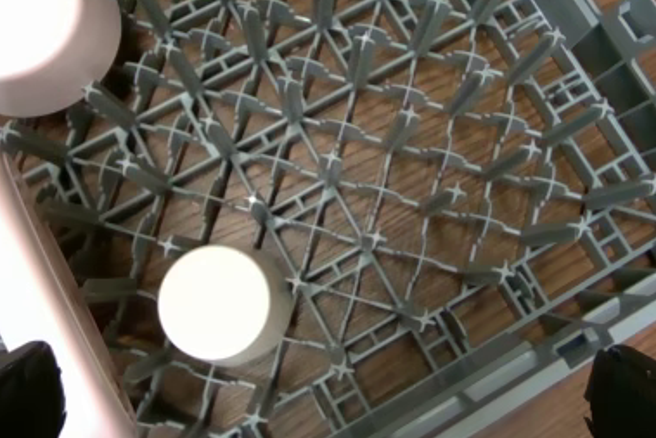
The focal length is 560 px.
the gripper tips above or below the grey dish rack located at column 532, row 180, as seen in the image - below
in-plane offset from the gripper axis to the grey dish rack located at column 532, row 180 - 14.2 cm right, 9.7 cm down
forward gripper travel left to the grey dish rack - 28.4 cm
